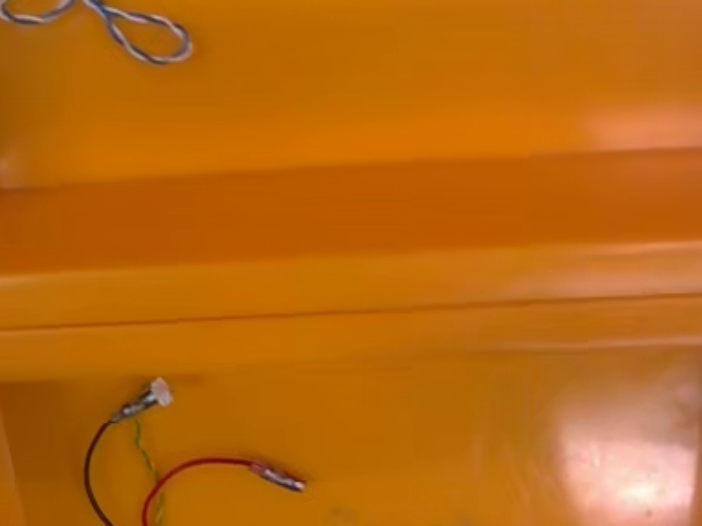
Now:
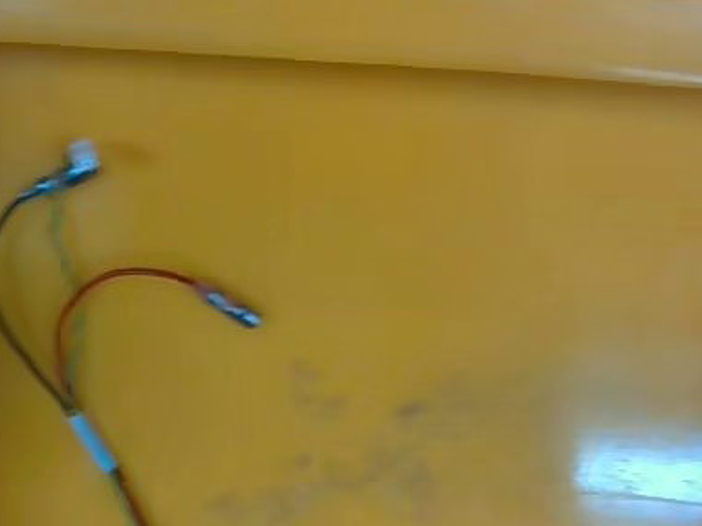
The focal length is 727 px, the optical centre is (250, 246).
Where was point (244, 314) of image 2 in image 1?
[293, 482]
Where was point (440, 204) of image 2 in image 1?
[430, 386]
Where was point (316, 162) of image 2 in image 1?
[334, 369]
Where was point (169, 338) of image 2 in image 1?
[235, 507]
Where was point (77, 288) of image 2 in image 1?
[158, 480]
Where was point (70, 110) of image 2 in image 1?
[144, 356]
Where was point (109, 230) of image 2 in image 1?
[180, 435]
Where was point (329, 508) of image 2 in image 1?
out of view
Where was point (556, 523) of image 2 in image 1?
out of view
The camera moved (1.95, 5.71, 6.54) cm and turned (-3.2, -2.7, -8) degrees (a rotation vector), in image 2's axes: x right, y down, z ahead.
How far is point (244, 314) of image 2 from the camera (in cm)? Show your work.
Match in image 1: (293, 482)
Lens distortion: small
Without the rotation = (293, 482) rotated by (3.2, 2.7, 8) degrees = (296, 445)
Shift in y = 445 - 314 = 131 px
Pixels from centre = 445 - 246 = 199 px
Depth = (focal length * move down - pixels from centre * move ahead) / shift = (727 * 5.71 - 199 * 6.54) / 131 = (4151.17 - 1301.46) / 131 = 2849.71 / 131 = 21.8 cm
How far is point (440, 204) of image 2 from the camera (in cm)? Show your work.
Match in image 1: (430, 386)
Lens distortion: small
Without the rotation = (430, 386) rotated by (3.2, 2.7, 8) degrees = (446, 372)
Shift in y = 372 - 204 = 168 px
Pixels from centre = 372 - 246 = 126 px
Depth = (focal length * move down - pixels from centre * move ahead) / shift = (727 * 5.71 - 126 * 6.54) / 168 = (4151.17 - 824.04) / 168 = 3327.13 / 168 = 19.8 cm
